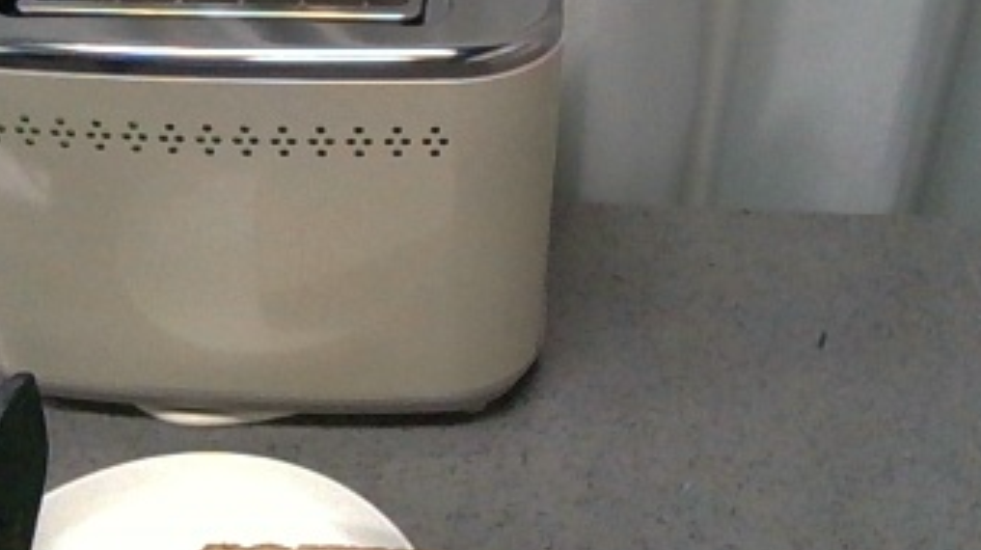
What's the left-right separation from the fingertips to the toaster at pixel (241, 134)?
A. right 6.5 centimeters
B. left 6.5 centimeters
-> B.
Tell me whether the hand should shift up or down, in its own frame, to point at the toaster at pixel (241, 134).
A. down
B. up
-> A.
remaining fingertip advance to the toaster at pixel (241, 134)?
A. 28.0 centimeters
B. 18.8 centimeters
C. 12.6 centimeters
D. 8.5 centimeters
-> A.
